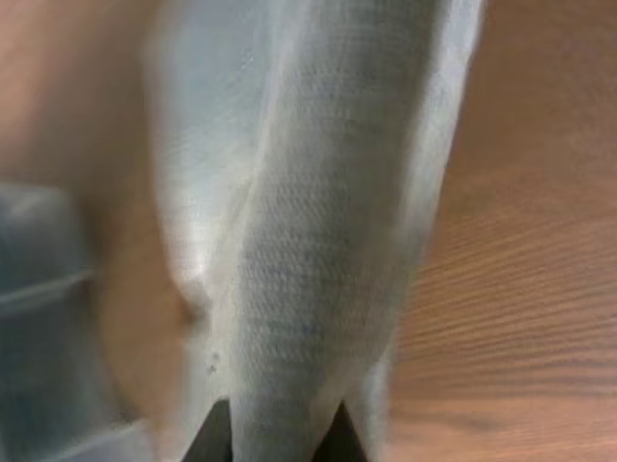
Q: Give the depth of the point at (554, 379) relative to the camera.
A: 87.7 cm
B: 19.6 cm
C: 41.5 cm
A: B
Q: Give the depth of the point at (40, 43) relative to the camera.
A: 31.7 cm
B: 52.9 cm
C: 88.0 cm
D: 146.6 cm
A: A
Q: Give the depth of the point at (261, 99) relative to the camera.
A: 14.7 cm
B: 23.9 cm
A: B
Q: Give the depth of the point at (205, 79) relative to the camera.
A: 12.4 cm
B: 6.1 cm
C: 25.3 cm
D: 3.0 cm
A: C
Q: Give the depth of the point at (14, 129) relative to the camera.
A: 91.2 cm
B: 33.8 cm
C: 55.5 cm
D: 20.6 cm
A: B
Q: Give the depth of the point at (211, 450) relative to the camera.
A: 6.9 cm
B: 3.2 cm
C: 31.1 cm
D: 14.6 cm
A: A
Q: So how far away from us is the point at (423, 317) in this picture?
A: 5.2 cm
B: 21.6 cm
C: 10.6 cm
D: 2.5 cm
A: B
